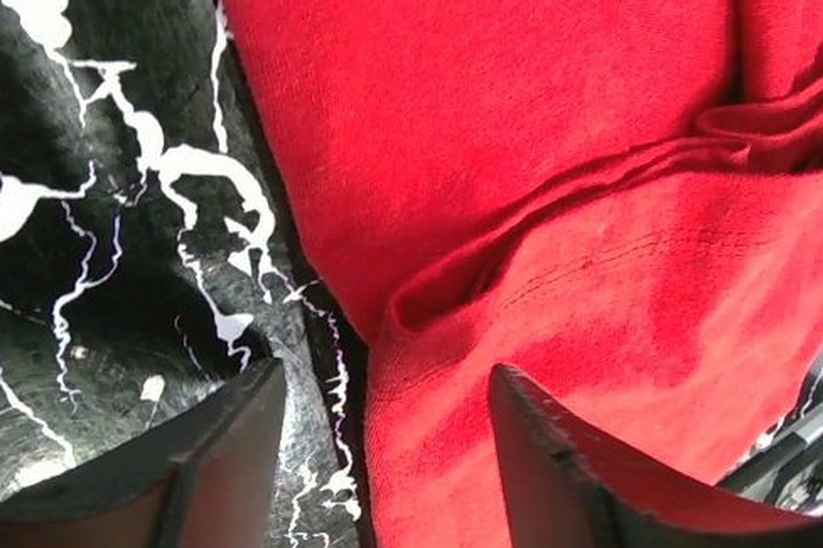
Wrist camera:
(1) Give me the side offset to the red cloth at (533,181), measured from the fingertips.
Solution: 3.4 centimetres to the right
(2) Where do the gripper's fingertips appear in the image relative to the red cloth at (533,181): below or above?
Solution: below
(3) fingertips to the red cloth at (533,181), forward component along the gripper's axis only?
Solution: 3.8 centimetres
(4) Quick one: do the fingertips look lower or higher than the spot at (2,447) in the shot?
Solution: higher
